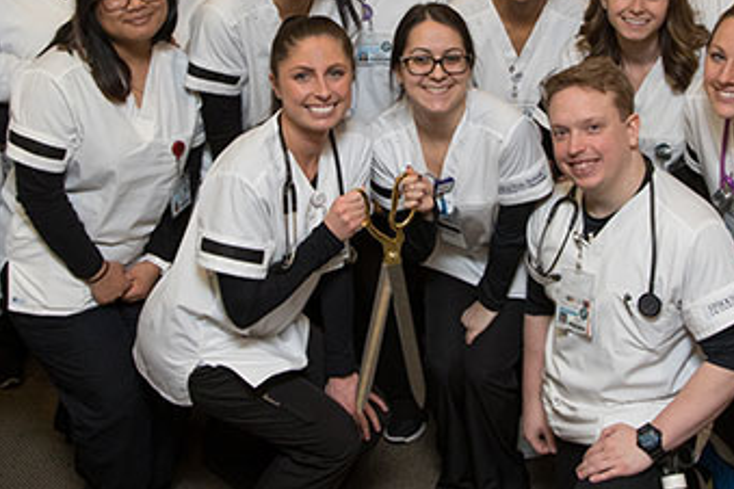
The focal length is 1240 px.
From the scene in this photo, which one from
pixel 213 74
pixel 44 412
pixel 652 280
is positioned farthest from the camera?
pixel 44 412

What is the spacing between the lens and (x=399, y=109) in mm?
2944

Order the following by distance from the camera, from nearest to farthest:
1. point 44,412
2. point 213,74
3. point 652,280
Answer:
1. point 652,280
2. point 213,74
3. point 44,412

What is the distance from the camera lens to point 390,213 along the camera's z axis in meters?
2.80

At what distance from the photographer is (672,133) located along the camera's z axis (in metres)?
2.94

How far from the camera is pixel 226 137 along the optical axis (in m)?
3.04

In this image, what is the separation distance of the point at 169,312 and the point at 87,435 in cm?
45

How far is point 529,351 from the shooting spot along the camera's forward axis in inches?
112

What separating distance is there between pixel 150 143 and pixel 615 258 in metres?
1.08

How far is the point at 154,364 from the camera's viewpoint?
2828mm

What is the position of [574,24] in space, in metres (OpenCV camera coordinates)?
(0.54, -0.57, 3.18)

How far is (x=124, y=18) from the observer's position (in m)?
2.73

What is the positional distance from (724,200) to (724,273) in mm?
332

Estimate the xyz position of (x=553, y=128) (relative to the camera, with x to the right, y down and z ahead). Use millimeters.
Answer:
(374, -233, 2472)

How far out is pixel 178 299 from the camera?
2738 millimetres

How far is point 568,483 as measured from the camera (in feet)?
9.20

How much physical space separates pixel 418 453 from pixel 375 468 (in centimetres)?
14

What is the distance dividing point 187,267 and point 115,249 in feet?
0.91

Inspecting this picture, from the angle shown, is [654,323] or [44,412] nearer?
[654,323]

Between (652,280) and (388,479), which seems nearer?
(652,280)

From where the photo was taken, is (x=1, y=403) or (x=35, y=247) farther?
(x=1, y=403)

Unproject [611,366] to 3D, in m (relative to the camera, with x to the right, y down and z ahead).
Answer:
(0.50, 0.25, 2.57)

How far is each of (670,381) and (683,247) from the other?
0.31 metres
